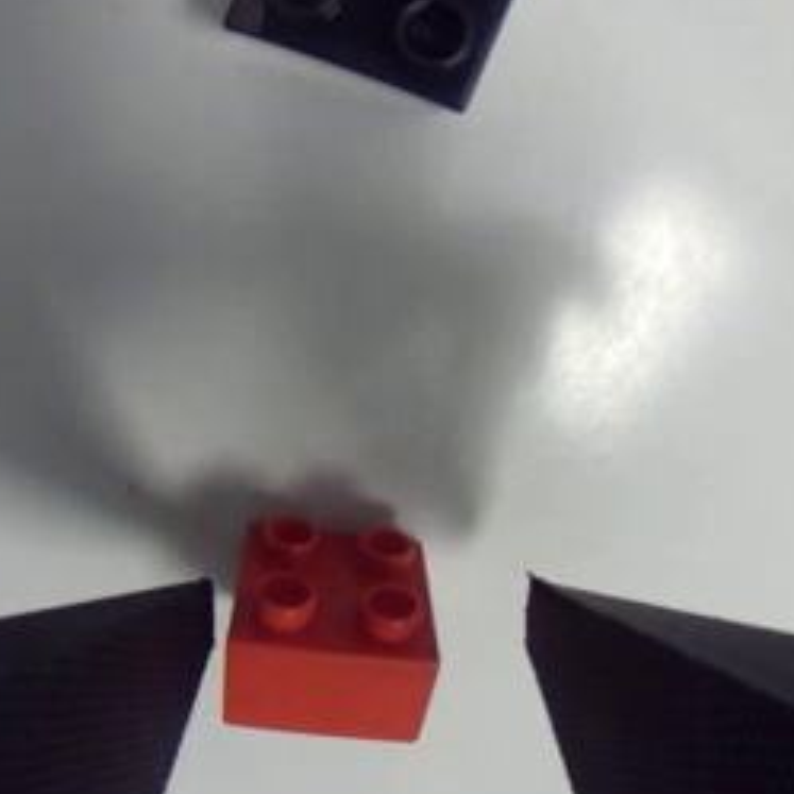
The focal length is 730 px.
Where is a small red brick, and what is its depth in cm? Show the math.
Pixel: (336, 629)
Opposite edges: (231, 620), (434, 638)
Size in the image = √((434 - 231)² + (638 - 620)²) = 204 px
Real size ≈ 3.0 cm
Depth = focal length · real size / size in the image = 730 · 3.0 / 204 = 10.7 cm
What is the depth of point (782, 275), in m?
0.110
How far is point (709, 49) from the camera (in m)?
0.094
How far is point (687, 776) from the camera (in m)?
0.062
